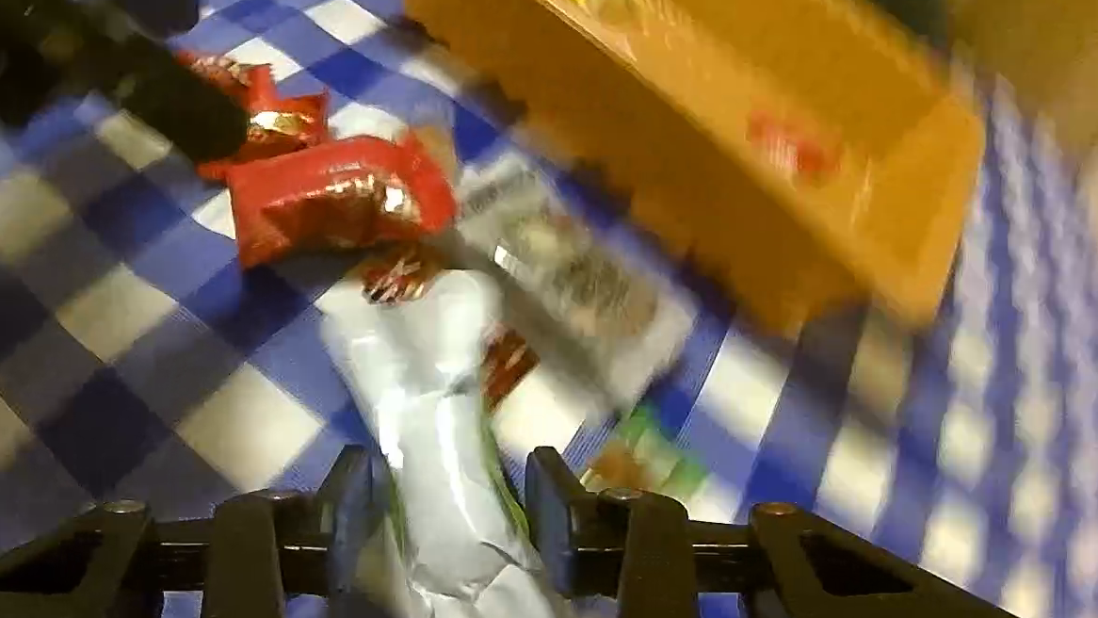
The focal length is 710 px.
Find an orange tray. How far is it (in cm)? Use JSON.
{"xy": [761, 36], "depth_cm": 34.0}
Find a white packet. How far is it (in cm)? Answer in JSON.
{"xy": [484, 597], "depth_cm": 12.2}
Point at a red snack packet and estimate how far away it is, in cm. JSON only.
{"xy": [363, 189], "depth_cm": 18.6}
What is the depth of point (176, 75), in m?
0.143
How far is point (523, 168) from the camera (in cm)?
21.9
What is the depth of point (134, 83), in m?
0.132
